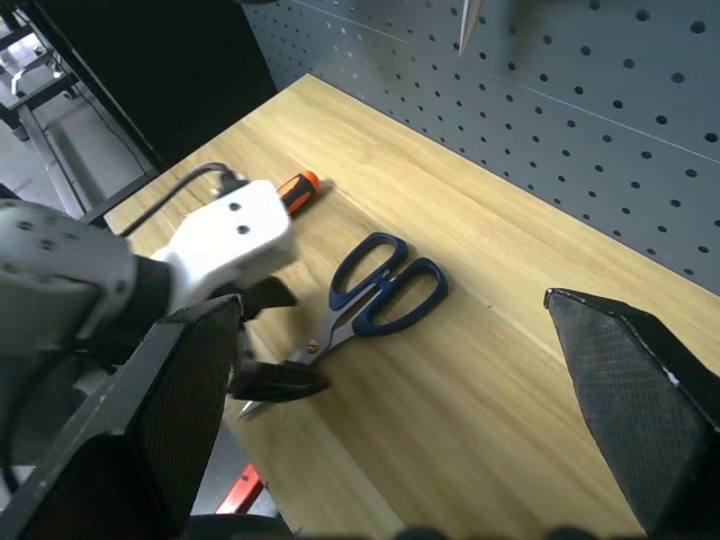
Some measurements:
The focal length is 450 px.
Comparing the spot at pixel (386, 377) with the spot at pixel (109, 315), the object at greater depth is the spot at pixel (386, 377).
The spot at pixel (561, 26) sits 9.5 in from the camera.
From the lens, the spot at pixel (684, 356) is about 2.7 in away.
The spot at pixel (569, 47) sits 9.6 in from the camera.
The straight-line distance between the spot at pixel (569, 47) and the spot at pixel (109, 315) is 11.0 in.
